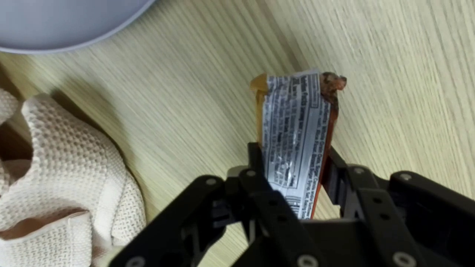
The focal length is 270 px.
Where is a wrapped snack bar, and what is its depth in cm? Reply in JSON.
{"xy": [292, 133], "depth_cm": 14.1}
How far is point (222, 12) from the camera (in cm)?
17.7
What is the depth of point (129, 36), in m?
0.188
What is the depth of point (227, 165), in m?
0.247
